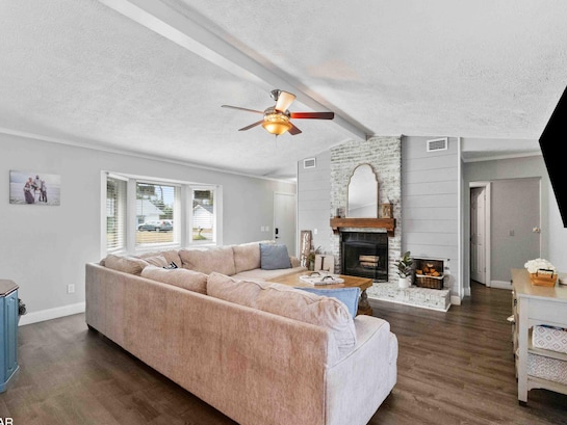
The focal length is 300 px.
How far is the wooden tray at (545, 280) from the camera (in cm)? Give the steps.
Opposite edges: (529, 278), (557, 280)
Actual span ~ 21.7 cm
Span in the image = sqrt((557 - 529)**2 + (280 - 278)**2) = 28 px
Distance = focal length * actual span / span in the image = 300 * 21.7 / 28 = 232.5 cm
